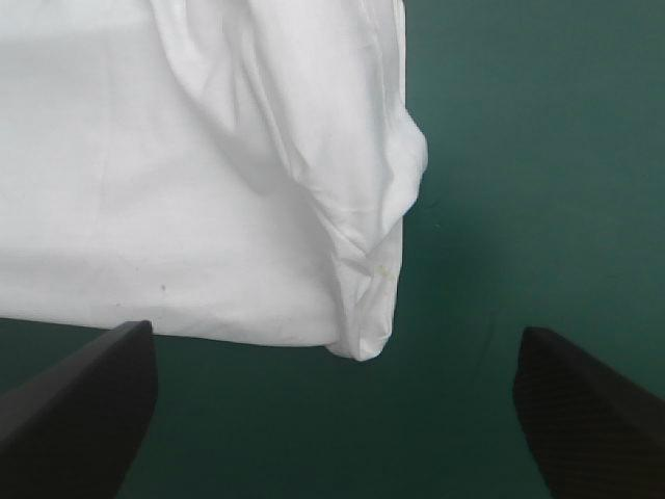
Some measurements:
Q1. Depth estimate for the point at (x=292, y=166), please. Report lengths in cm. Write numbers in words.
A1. Twenty-one centimetres

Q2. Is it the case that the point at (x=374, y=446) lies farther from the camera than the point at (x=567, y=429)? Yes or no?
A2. Yes

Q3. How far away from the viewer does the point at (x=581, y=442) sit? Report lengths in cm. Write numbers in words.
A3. Nine centimetres

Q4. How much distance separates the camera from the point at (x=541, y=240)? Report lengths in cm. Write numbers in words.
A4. Twenty-four centimetres

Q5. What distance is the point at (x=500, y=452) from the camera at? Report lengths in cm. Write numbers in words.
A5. Twenty-six centimetres

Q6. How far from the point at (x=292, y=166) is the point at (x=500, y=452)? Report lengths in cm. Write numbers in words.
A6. Seventeen centimetres

